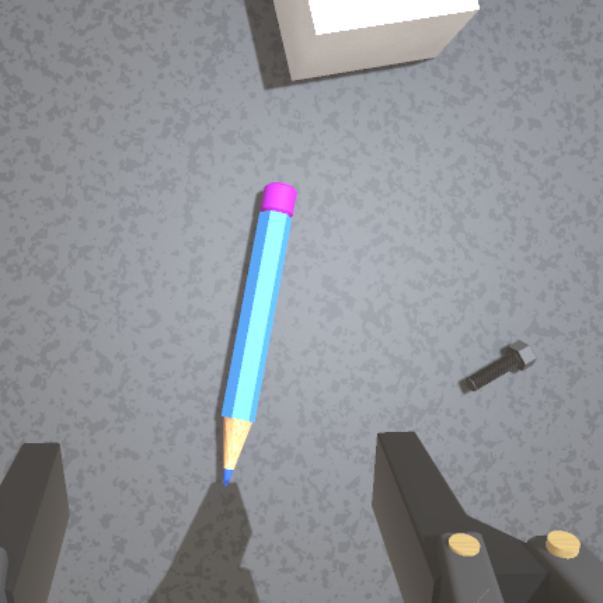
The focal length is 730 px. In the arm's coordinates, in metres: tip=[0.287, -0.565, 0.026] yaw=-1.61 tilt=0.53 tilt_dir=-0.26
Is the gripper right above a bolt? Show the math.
Bolt: pixel (504, 365)
Spot straight below the gripper: (188, 451)
Error right in the image ≈ 0.099 m
Error up in the image ≈ 0.024 m
Image right, in the arm's axes = (cos(yaw), sin(yaw)) = (cos(-1.61), sin(-1.61)) = (-0.039, -0.999)
Image up, in the arm's axes = (-sin(yaw), cos(yaw)) = (0.999, -0.039)
Move = error right × image right + error up × image up = 0.099 × (-0.039, -0.999) + 0.024 × (0.999, -0.039) = (0.020, -0.100) m
Goal = tip + move = (0.287, -0.565) + (0.020, -0.100) = (0.307, -0.665) m
Distance to move = √(0.020² + (-0.100)²) = 0.102 m
Lined up (within 0.02 m)? 0.102 ≥ 0.02, so no
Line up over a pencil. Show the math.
Pencil: pixel (255, 320)
Spot straight below the gripper: (188, 451)
Error right in the image ≈ 0.020 m
Error up in the image ≈ 0.039 m
Image right, in the arm's axes = (cos(yaw), sin(yaw)) = (cos(-1.61), sin(-1.61)) = (-0.039, -0.999)
Image up, in the arm's axes = (-sin(yaw), cos(yaw)) = (0.999, -0.039)
Move = error right × image right + error up × image up = 0.020 × (-0.039, -0.999) + 0.039 × (0.999, -0.039) = (0.038, -0.022) m
Goal = tip + move = (0.287, -0.565) + (0.038, -0.022) = (0.325, -0.587) m
Distance to move = √(0.038² + (-0.022)²) = 0.044 m
Lined up before the move (within 0.02 m)? 0.044 ≥ 0.02, so no
